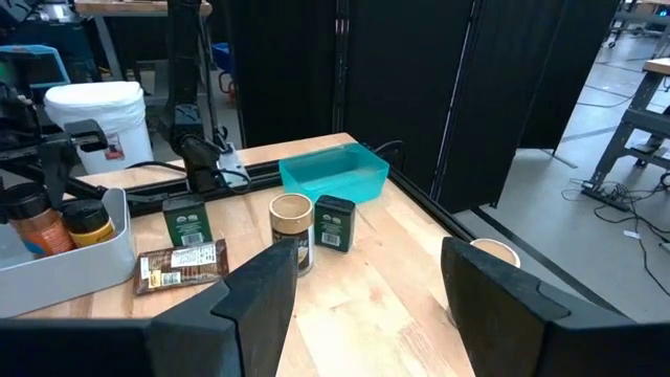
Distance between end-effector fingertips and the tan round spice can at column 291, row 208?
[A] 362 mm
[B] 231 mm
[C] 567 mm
A
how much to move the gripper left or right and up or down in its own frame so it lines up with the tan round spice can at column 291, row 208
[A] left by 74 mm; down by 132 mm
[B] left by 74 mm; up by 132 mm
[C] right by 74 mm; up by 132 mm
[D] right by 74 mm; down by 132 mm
A
